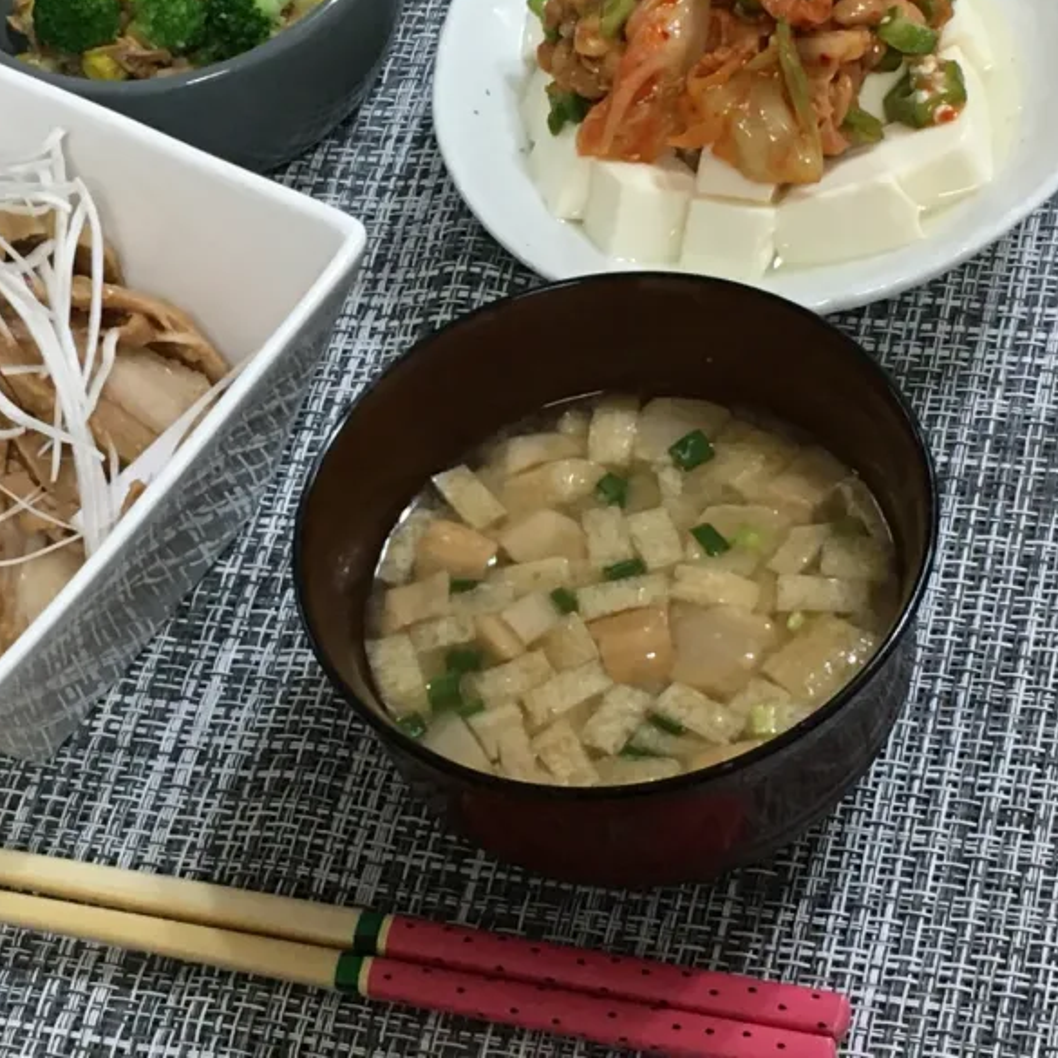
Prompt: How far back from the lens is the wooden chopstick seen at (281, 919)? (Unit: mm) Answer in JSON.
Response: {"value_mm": 442}

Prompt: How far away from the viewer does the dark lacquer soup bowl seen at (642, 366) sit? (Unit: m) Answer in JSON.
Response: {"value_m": 0.461}

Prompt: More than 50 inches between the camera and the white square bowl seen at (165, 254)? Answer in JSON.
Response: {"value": false}

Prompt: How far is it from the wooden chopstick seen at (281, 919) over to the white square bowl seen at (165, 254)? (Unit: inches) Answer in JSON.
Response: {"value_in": 5.5}

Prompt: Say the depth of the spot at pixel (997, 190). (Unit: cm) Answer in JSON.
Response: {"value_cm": 48.3}

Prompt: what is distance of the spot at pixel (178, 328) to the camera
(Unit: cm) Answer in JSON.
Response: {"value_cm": 49.1}

